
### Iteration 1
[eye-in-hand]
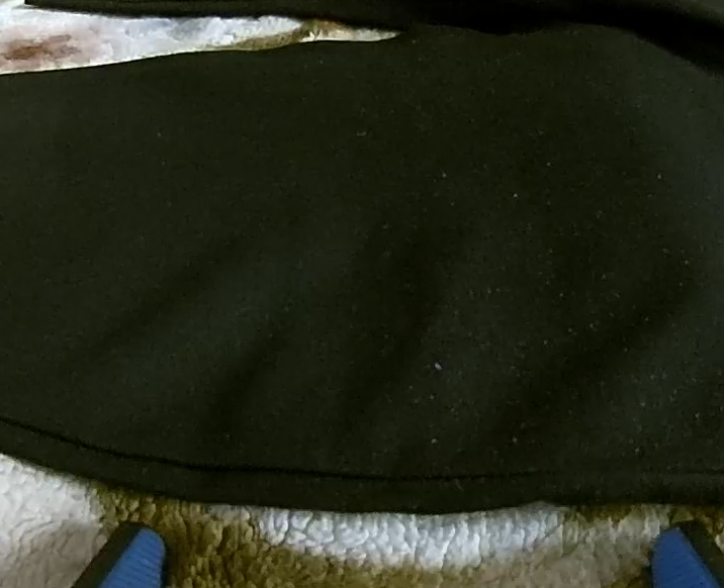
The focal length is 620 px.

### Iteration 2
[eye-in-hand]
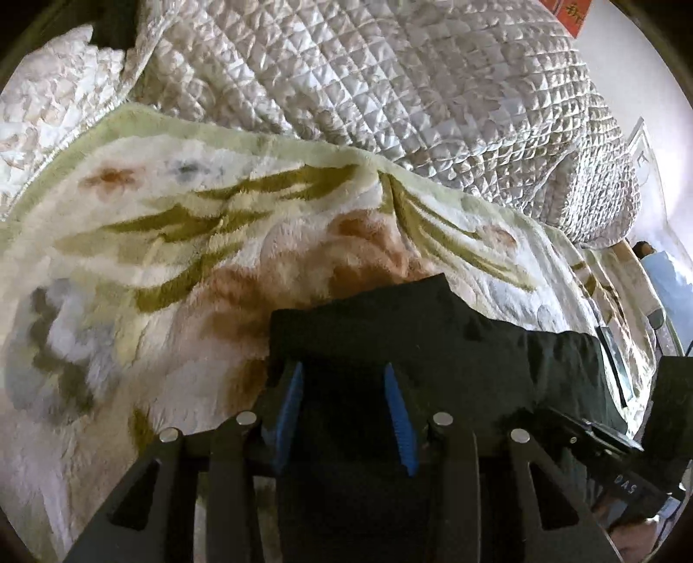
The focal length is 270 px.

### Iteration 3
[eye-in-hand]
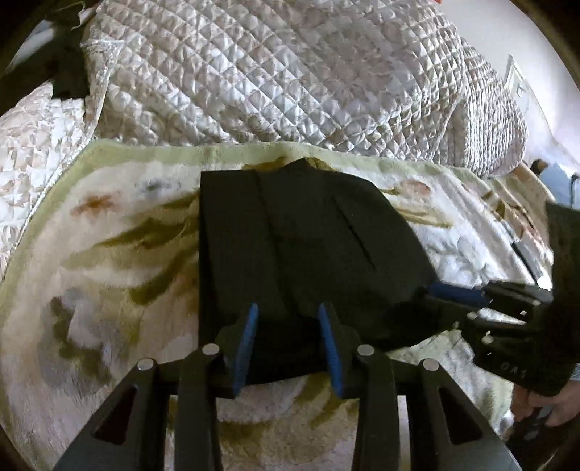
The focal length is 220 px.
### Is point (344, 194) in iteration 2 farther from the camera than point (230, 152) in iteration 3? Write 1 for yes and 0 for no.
0

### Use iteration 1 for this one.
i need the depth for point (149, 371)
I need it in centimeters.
12.5 centimetres

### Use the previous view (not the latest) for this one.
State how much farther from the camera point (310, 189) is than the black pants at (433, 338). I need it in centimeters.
9.3 centimetres

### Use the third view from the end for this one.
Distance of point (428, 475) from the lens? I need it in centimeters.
10.7 centimetres

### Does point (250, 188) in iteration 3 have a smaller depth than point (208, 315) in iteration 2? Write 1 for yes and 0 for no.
0

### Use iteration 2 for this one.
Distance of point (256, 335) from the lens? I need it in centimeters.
14.3 centimetres

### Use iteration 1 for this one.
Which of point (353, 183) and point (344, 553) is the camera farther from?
Point (353, 183)

